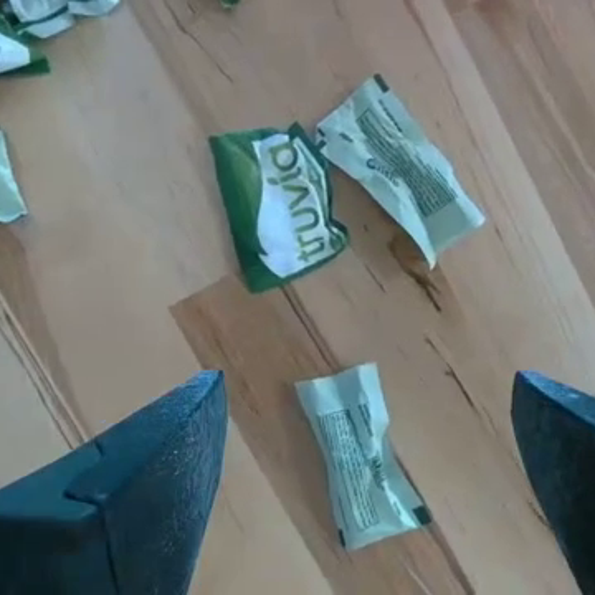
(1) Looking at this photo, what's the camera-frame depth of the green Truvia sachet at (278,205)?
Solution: 17.5 cm
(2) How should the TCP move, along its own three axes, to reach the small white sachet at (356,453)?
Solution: left by 0.0 cm; down by 5.7 cm; forward by 5.7 cm
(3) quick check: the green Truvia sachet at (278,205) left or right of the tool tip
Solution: left
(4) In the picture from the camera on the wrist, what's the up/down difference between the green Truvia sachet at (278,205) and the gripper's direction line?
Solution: up by 2.3 cm
